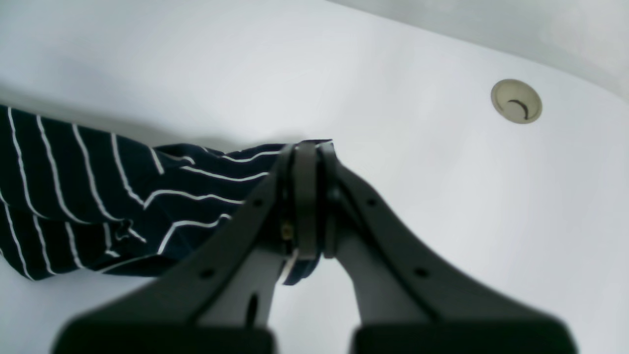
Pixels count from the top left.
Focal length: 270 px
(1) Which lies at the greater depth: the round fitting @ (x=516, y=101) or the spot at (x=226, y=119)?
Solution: It's the round fitting @ (x=516, y=101).
